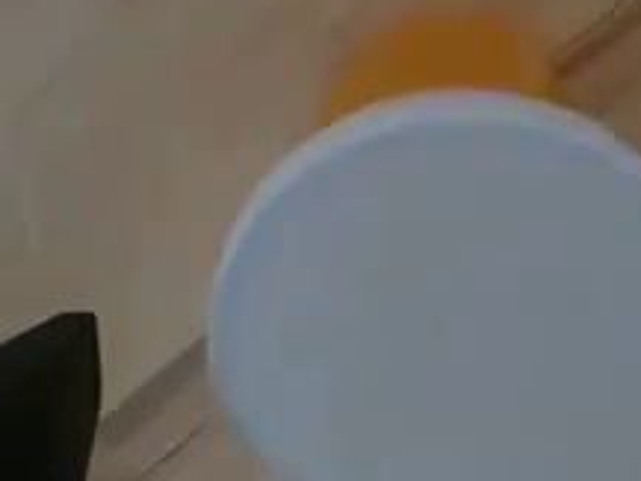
Operator: The surface at (562, 202) — depth? Use a full sentence.
Robot: The surface at (562, 202) lies at roughly 3.1 inches from the camera.
Operator: Checking: how far is the surface at (335, 305) from my camera right now? Use a full sentence.
Robot: From the viewpoint of this photo, the surface at (335, 305) is 3.3 inches away.
Operator: Where along the depth axis is the surface at (477, 408), counting from the camera? Use a full sentence.
Robot: The estimated depth of the surface at (477, 408) from the camera is 3.4 inches.
Operator: The surface at (335, 358) is how far from the camera? Use a full sentence.
Robot: The distance from the camera to the surface at (335, 358) is 3.4 inches.
Operator: What's the as-the-crow-flies distance from the surface at (562, 202) to the surface at (335, 305)? Use a full sentence.
Robot: The real-world distance between the surface at (562, 202) and the surface at (335, 305) is approximately 0.8 inches.
